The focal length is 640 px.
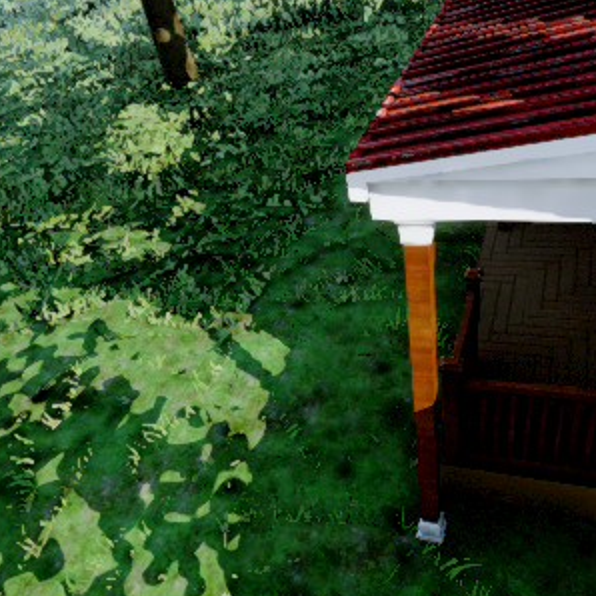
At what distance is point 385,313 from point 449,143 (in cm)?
448

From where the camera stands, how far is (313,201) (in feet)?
32.9

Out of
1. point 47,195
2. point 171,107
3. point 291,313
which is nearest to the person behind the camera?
point 291,313

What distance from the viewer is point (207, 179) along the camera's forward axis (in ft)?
38.1

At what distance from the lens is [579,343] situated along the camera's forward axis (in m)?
6.05

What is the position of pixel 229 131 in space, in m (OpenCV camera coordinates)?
(-1.41, -3.25, 13.10)

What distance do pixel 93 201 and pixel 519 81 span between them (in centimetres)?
924

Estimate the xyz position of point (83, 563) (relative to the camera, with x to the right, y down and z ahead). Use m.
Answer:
(-1.89, 2.32, 5.29)

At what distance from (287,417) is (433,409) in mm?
2465

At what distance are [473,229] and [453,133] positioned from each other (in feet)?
18.8

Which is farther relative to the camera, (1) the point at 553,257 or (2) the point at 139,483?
(1) the point at 553,257

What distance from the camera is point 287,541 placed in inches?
204

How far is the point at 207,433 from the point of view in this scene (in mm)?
6373

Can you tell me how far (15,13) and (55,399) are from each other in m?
28.0

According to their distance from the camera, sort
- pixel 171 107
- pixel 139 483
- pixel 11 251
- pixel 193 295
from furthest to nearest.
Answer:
pixel 171 107, pixel 11 251, pixel 193 295, pixel 139 483

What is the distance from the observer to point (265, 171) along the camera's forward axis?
11437 millimetres

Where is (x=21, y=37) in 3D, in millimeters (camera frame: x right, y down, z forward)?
(-10377, -9591, 24446)

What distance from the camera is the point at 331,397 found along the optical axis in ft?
21.4

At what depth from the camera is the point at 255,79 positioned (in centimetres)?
1570

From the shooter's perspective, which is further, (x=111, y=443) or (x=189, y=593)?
(x=111, y=443)

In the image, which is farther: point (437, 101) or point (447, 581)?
point (447, 581)

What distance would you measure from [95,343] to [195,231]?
2771 mm

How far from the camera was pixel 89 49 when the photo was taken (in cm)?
2163
